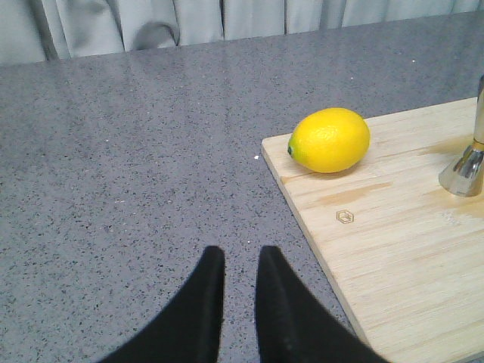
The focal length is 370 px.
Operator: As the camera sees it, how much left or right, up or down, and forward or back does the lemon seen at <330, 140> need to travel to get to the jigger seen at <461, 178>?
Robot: 13.3 cm right / 3.7 cm down / 1.3 cm forward
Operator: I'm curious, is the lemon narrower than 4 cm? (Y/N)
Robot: N
